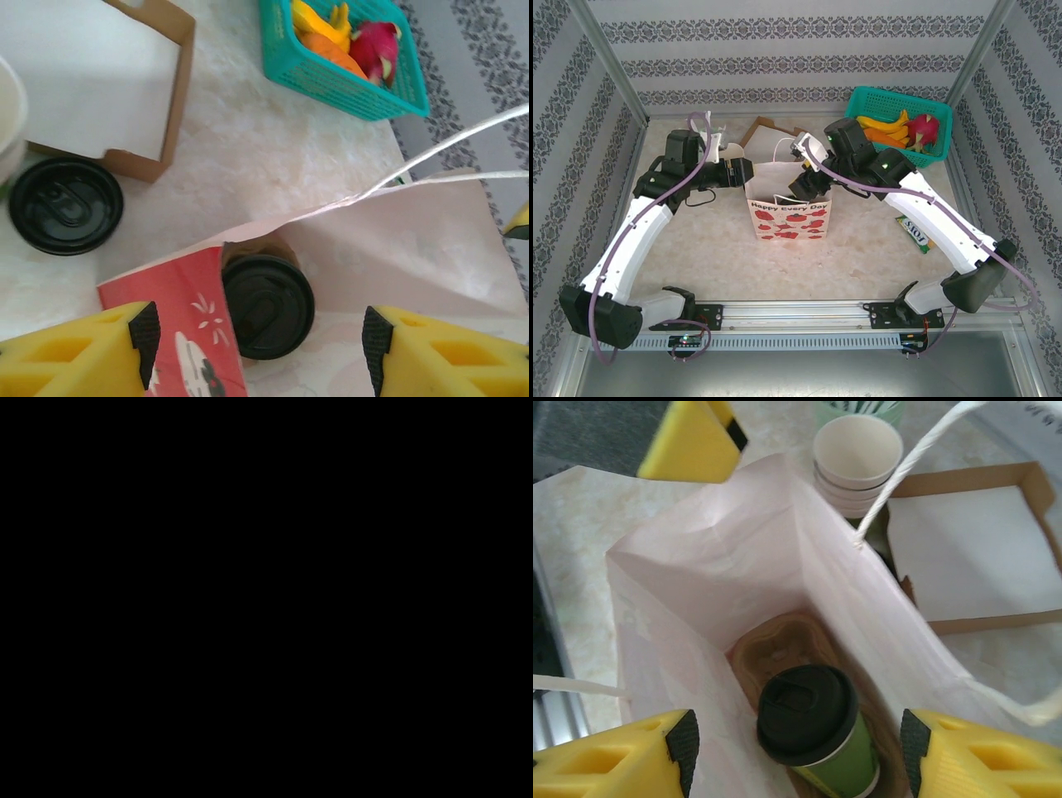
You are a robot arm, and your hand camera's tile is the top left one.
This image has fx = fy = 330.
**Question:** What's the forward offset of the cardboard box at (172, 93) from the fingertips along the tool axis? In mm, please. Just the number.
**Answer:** 355

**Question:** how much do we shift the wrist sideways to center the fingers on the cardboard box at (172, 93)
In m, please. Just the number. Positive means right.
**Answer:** -0.111

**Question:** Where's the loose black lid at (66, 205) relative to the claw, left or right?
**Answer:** left

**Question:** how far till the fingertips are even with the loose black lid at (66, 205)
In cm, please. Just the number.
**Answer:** 19.5

